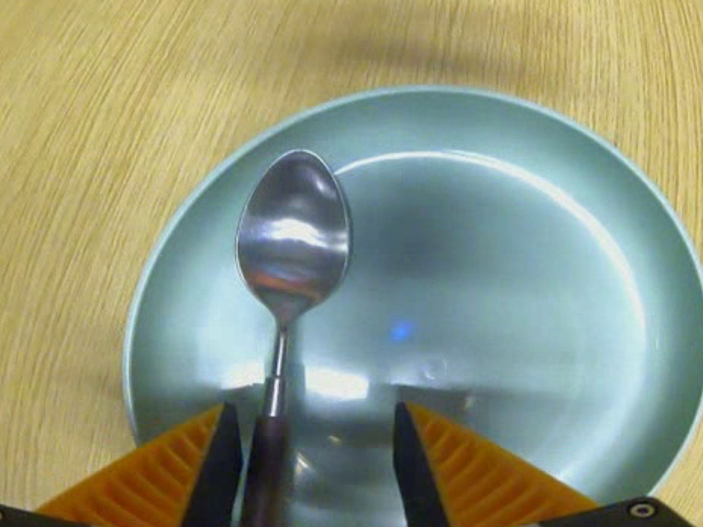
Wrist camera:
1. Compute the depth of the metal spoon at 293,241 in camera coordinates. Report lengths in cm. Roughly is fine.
approximately 17 cm
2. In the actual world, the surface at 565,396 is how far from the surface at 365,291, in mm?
approximately 90 mm
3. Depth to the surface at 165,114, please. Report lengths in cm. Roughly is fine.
approximately 20 cm
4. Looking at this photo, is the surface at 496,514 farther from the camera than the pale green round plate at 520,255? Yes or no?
no
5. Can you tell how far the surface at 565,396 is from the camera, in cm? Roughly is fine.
approximately 17 cm
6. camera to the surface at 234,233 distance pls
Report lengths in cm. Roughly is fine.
approximately 17 cm
